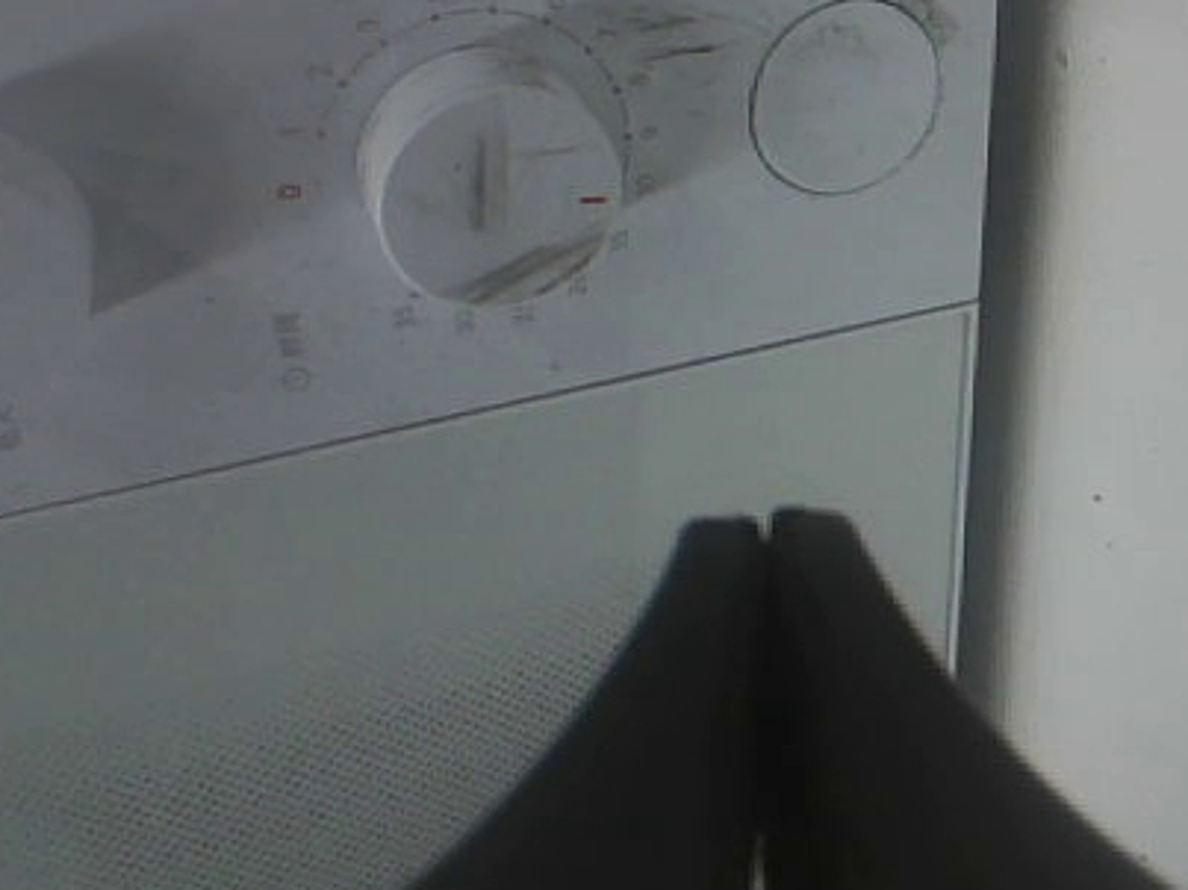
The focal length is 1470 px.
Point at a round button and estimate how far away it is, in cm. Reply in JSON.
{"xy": [847, 98], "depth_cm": 25.2}
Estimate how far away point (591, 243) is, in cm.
22.6
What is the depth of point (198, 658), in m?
0.252
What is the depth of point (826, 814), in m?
0.077
